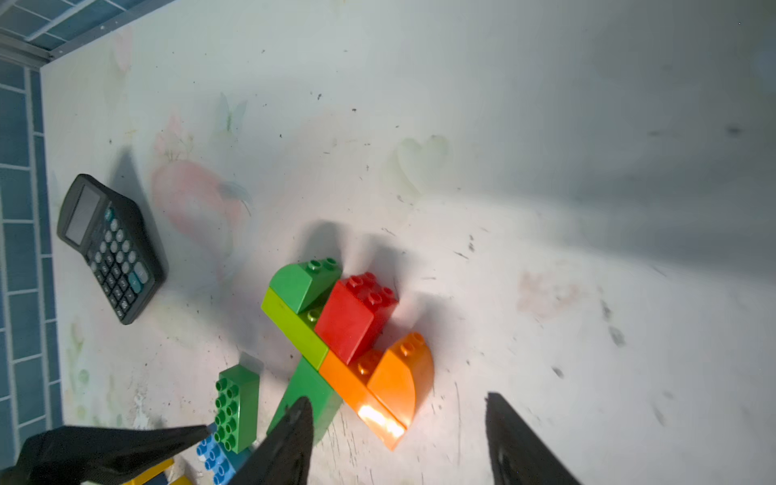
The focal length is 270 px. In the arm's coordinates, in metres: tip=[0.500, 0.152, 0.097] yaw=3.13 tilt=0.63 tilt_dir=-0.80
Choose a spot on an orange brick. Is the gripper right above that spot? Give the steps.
Orange brick: pixel (346, 379)
Where the gripper would land: (456, 334)
Gap right in the image: about -0.058 m
Gap up in the image: about -0.025 m
Image right, in the arm's axes = (cos(yaw), sin(yaw)) = (cos(3.13), sin(3.13)) = (-1.000, 0.012)
Image up, in the arm's axes = (-sin(yaw), cos(yaw)) = (-0.012, -1.000)
Move = gap right * image right + gap up * image up = -0.058 * (-1.000, 0.012) + (-0.025) * (-0.012, -1.000) = (0.058, 0.024) m
Target = tip + move = (0.500, 0.152) + (0.058, 0.024) = (0.558, 0.176) m
Length of the move = sqrt(0.058^2 + 0.024^2) = 0.063 m
Lined up (within 0.02 m)? 0.063 >= 0.02, so no
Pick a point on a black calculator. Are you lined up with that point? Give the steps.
Black calculator: pixel (101, 226)
Where the gripper would land: (456, 334)
Gap right in the image: about -0.438 m
Gap up in the image: about 0.071 m
Image right, in the arm's axes = (cos(yaw), sin(yaw)) = (cos(3.13), sin(3.13)) = (-1.000, 0.012)
Image up, in the arm's axes = (-sin(yaw), cos(yaw)) = (-0.012, -1.000)
Move = gap right * image right + gap up * image up = -0.438 * (-1.000, 0.012) + 0.071 * (-0.012, -1.000) = (0.437, -0.076) m
Target = tip + move = (0.500, 0.152) + (0.437, -0.076) = (0.937, 0.076) m
Length of the move = sqrt(0.437^2 + (-0.076)^2) = 0.444 m
Lined up (within 0.02 m)? 0.444 >= 0.02, so no
